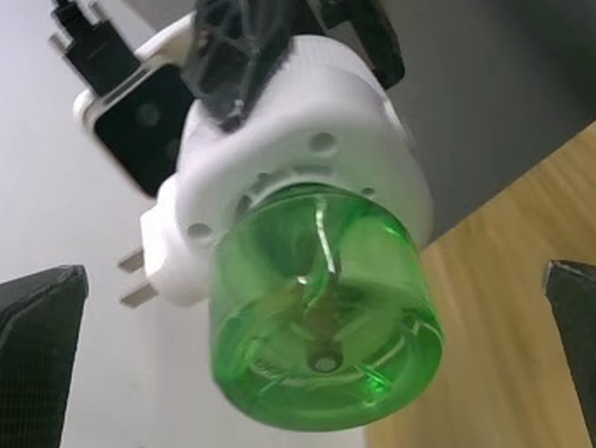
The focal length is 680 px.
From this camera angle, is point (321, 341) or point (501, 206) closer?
point (321, 341)

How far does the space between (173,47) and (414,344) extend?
14.2cm

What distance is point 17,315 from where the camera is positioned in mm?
75

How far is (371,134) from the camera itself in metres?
0.131

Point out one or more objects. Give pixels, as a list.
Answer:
- prongs (137,294)

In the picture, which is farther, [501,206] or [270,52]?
[501,206]

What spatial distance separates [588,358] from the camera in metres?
0.094

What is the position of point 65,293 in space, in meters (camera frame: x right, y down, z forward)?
(-0.031, 0.009, 0.089)

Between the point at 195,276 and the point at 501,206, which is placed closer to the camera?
the point at 195,276

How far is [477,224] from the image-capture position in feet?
2.017

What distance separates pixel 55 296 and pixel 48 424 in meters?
0.016

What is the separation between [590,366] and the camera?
0.305 feet

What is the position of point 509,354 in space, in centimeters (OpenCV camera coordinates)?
(14.5, 9.0, 47.0)

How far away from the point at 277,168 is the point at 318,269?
2.7 cm

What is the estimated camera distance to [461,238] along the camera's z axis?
61.9 centimetres

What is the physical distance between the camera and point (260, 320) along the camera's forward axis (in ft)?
0.370

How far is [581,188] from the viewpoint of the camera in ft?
1.737

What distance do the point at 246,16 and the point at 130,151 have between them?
0.090 m
